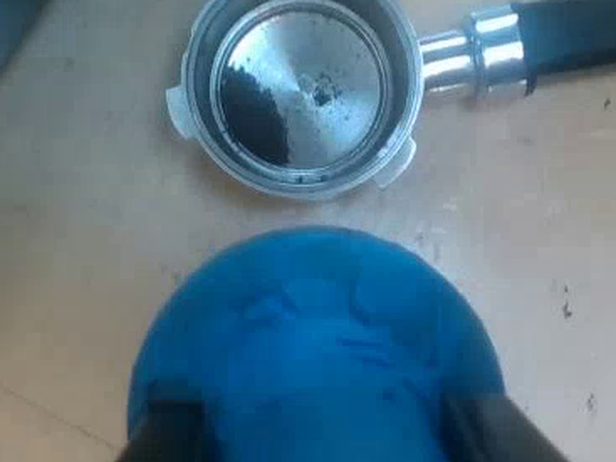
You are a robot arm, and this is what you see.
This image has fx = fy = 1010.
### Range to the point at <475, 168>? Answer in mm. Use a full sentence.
The point at <475, 168> appears at a camera distance of 293 millimeters.

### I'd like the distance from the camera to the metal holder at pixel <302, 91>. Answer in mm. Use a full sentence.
The estimated depth of the metal holder at pixel <302, 91> from the camera is 272 millimeters.

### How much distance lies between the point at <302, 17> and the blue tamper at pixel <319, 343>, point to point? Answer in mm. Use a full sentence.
In the real scene, the point at <302, 17> and the blue tamper at pixel <319, 343> are separated by 165 millimeters, point to point.

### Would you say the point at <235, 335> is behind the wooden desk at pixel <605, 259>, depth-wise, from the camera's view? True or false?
False

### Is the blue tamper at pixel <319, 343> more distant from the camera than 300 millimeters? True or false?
False

